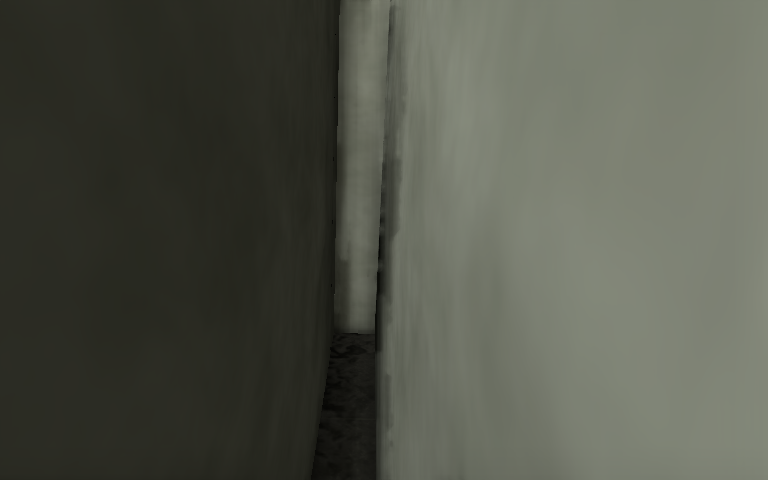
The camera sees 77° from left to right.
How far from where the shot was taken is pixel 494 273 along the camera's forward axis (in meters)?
0.11

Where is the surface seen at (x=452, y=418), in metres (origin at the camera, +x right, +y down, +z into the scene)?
(0.022, 0.056, 0.152)

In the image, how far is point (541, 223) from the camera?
0.265ft

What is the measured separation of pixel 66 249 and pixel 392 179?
0.49 meters

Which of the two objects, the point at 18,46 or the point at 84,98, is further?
the point at 84,98

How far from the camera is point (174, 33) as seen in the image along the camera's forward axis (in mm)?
170

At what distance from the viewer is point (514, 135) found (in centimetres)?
9.8

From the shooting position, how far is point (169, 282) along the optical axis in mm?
174

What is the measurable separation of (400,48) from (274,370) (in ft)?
1.17

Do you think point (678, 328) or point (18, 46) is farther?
point (18, 46)

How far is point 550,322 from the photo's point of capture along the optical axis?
0.247 ft

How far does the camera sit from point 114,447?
13.9cm

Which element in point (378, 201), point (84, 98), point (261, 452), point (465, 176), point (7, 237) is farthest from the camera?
point (378, 201)

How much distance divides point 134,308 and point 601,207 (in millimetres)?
139

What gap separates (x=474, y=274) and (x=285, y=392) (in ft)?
1.21

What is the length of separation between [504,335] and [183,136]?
0.14m

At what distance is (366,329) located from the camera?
1.18 metres

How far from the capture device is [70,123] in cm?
11.3

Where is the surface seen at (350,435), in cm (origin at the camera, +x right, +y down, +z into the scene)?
(-5.8, 33.8, 83.0)

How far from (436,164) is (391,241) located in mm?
348

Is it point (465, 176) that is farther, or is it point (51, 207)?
point (465, 176)

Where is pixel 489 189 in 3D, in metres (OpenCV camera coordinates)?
(0.026, -0.012, 0.116)

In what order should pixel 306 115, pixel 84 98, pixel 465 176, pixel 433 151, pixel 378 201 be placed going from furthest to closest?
pixel 378 201
pixel 306 115
pixel 433 151
pixel 465 176
pixel 84 98
